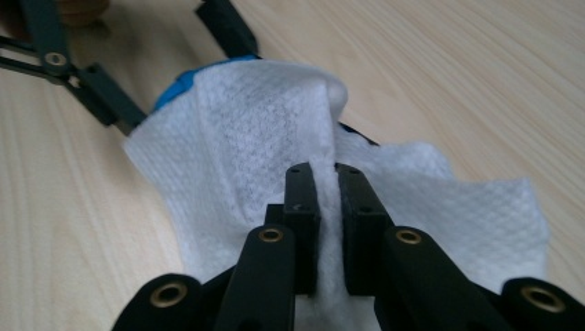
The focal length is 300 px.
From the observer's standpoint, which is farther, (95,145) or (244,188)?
(95,145)

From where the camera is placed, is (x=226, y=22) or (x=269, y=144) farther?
(x=226, y=22)

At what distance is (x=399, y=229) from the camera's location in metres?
0.070

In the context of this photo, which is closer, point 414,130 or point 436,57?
point 414,130

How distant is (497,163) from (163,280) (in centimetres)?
17.1

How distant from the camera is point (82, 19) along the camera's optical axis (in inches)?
7.45

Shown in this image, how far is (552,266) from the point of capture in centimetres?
13.3

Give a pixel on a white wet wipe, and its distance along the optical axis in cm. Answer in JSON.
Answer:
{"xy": [233, 138], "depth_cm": 10.3}

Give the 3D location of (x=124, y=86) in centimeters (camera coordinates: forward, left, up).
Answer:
(17.9, 10.1, 4.8)

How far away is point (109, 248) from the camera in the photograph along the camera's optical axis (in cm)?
13.1

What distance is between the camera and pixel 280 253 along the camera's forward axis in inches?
2.43

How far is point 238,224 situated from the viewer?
9.6 cm

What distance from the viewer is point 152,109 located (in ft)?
0.560

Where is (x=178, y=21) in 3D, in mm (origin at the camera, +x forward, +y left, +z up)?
(212, 81, 103)

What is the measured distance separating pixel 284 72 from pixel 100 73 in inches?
3.11

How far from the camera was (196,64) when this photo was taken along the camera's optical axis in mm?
191

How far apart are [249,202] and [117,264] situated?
7.4cm

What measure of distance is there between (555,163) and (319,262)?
0.161 meters
